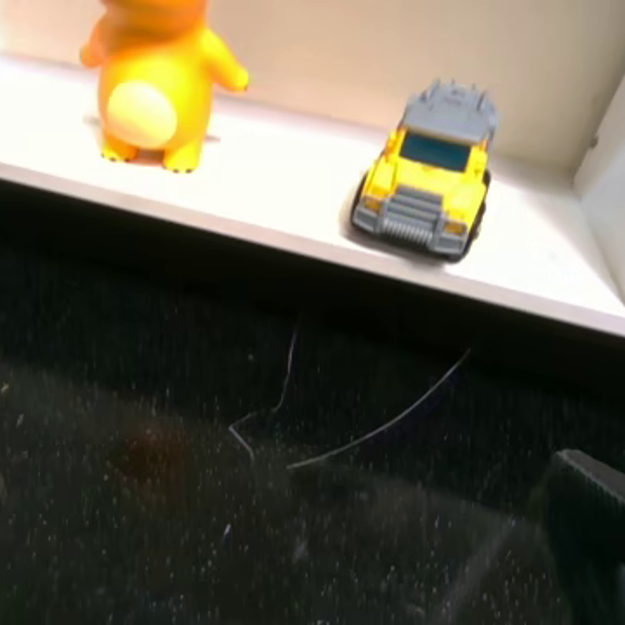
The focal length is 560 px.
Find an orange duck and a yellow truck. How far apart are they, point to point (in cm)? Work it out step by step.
Orange duck: pixel (153, 78), depth ≈ 30.1 cm
Yellow truck: pixel (431, 165), depth ≈ 27.4 cm
Gap in the image plane ≈ 15.0 cm
Depth gap = 30.1 − 27.4 = 2.7 cm
Straight-line distance = √(gap in the image plane² + depth gap²) = √(15.0² + 2.7²) = 15.2 cm
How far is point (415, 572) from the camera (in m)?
0.248
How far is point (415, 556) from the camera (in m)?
0.254
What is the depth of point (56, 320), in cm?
35.9
